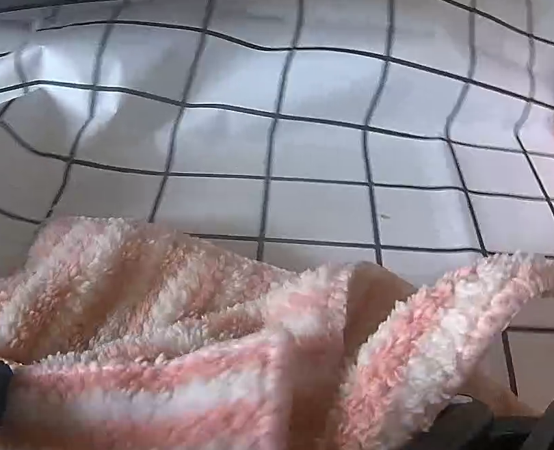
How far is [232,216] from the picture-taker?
0.675ft

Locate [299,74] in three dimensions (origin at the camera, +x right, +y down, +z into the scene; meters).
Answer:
(0.012, -0.071, 0.233)

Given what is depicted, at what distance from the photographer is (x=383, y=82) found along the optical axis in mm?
234

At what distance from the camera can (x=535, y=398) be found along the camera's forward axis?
14.6cm

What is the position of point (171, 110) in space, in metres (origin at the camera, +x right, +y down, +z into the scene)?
(-0.049, -0.054, 0.231)

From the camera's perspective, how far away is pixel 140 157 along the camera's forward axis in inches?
8.98

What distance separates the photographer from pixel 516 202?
0.695ft

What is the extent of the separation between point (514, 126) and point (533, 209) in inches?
2.36

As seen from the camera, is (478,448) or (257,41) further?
(257,41)

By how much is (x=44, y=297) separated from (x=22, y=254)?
7.8 centimetres

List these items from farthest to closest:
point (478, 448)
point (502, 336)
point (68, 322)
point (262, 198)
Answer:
point (262, 198) > point (502, 336) > point (68, 322) > point (478, 448)

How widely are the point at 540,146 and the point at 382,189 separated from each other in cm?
10.4

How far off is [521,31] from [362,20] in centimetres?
9.5

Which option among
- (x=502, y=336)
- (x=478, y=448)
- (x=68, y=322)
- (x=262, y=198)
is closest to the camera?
(x=478, y=448)

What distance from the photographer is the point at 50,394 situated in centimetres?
9.7

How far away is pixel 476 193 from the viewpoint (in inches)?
8.50

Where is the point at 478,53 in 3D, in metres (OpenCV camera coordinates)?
(0.107, -0.087, 0.238)

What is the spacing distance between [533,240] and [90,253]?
0.173 meters

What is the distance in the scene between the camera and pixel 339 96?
234 millimetres

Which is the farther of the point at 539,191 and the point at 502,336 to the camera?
the point at 539,191

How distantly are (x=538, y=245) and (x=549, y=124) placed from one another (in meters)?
0.092

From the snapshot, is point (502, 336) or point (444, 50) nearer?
point (502, 336)

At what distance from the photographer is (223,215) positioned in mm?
207
